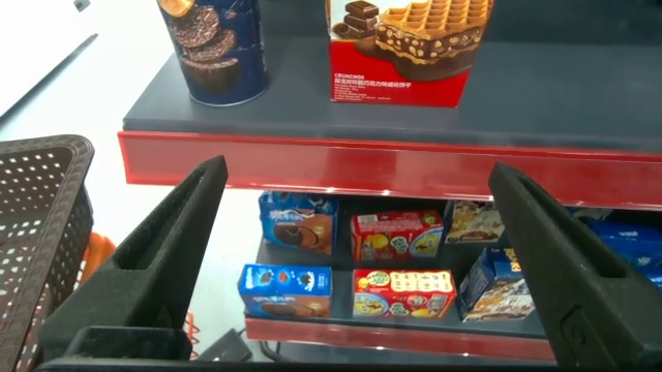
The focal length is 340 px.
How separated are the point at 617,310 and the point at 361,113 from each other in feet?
0.672

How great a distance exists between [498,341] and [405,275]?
0.622ft

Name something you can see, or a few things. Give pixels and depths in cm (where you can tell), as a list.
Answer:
- blue can [218,52]: 23.4 cm
- wafer box [410,52]: 22.8 cm
- dark mesh cart basket [35,237]

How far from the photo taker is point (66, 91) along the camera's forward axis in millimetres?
1947

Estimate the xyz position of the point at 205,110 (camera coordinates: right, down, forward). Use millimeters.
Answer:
(-96, -61, 259)

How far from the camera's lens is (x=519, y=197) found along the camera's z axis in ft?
0.350

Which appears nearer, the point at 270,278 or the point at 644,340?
the point at 644,340

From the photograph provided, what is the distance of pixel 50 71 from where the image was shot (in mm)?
2033

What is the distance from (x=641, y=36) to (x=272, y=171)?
1.229 ft

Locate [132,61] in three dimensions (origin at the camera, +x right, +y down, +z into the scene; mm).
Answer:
(-1233, -803, 2100)

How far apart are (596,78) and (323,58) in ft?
0.753

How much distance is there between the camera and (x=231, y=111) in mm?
258

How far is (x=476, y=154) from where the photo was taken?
0.236 metres

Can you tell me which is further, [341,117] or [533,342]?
[533,342]

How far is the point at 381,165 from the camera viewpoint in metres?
0.244

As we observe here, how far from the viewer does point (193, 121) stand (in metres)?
0.251

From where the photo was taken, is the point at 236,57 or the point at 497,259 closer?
the point at 236,57

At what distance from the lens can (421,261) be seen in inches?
23.87
